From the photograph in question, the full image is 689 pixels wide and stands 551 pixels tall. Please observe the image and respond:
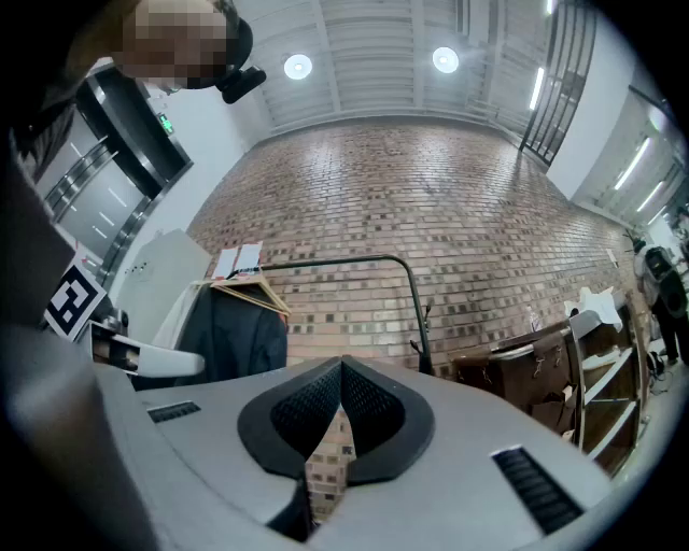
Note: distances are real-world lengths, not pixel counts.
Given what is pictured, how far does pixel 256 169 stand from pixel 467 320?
9.509ft

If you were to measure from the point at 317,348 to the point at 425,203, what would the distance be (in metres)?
1.32

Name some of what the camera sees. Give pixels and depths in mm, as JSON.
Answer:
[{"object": "coat rack", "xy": [335, 263], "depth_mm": 795}]

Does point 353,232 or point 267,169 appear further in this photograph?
point 267,169

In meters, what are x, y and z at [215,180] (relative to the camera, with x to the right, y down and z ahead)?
(-2.062, -1.507, 1.972)

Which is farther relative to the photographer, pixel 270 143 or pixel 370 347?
pixel 270 143

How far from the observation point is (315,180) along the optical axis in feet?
5.03

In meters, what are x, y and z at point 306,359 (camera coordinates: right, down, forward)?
(-0.204, 0.447, 0.784)

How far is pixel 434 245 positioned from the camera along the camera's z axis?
1.00 meters

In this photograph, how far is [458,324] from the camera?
30.03 inches

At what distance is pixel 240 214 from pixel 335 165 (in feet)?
3.82

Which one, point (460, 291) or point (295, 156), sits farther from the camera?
point (295, 156)

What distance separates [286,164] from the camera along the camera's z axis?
1854 millimetres

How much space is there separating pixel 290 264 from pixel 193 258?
973 millimetres

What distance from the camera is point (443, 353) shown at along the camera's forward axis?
0.71 metres

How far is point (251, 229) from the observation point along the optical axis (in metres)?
1.31

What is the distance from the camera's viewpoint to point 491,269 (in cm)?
87.2

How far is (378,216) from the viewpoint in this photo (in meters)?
1.18
